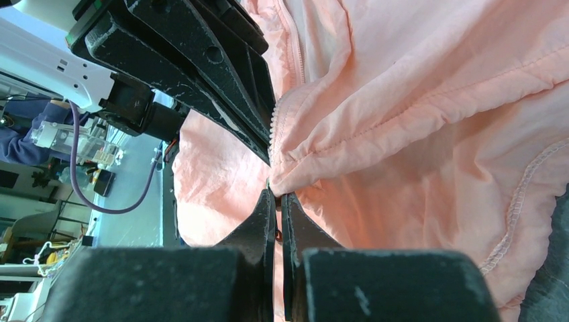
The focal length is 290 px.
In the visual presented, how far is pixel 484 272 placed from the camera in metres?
0.15

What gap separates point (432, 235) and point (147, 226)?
49.3 cm

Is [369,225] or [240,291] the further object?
[369,225]

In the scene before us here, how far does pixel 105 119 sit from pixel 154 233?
0.666ft

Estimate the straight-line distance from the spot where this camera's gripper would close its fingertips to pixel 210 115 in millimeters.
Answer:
64

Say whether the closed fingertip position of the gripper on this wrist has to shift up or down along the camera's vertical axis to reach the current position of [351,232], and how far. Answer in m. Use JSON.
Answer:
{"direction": "down", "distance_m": 0.035}

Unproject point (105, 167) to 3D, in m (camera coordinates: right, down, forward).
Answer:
(-0.561, 0.017, 0.912)

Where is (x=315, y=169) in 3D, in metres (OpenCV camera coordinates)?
(0.015, 0.003, 0.137)

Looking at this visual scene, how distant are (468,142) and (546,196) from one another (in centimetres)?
4.6

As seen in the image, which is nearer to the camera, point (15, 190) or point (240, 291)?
point (240, 291)

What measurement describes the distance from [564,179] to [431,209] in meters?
0.06

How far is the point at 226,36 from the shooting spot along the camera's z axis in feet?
0.56

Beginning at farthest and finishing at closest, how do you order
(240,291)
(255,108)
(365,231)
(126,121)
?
(126,121), (365,231), (255,108), (240,291)

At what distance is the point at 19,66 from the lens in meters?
0.37

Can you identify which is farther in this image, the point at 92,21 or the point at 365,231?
the point at 365,231

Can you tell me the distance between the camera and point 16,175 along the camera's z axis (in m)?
3.71

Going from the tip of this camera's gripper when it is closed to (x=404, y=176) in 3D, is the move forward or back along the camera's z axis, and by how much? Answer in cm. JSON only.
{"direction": "forward", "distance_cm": 5.3}

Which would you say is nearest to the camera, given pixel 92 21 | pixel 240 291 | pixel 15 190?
pixel 240 291

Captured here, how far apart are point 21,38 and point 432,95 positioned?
475 millimetres

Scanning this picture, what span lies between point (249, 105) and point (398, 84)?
0.08 meters

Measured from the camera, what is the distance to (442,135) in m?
0.20

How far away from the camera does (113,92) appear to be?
1.482 feet

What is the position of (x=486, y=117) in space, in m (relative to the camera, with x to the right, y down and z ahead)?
(0.118, -0.026, 0.167)

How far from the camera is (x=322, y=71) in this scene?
29.9 cm

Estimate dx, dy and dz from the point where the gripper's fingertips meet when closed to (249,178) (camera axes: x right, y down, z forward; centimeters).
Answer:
(-3.5, 0.1, 16.6)

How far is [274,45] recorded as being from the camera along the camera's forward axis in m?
0.38

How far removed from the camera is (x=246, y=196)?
0.30 meters
